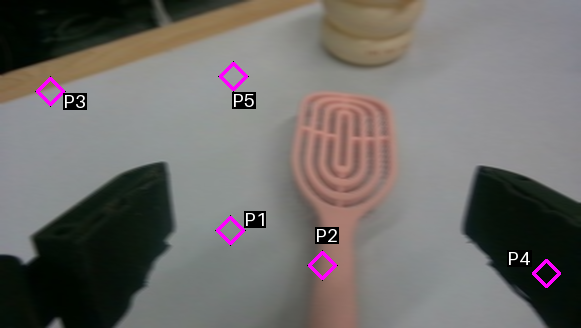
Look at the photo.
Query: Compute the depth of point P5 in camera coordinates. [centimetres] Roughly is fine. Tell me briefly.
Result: Point P5 is at a depth of 31 cm.
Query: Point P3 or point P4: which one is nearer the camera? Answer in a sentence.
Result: Looking at point P3 and point P4, the camera sits closer to point P4.
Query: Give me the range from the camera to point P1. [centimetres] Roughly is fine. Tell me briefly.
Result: The camera is separated from point P1 by 21 cm.
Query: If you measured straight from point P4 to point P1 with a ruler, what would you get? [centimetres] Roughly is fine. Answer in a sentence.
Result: The distance of point P4 from point P1 is about 18 cm.
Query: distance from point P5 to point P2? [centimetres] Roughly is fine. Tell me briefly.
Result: From point P5 to point P2 it is 22 cm.
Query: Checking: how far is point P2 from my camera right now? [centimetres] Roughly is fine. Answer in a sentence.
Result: The photo places point P2 at a depth of 17 cm.
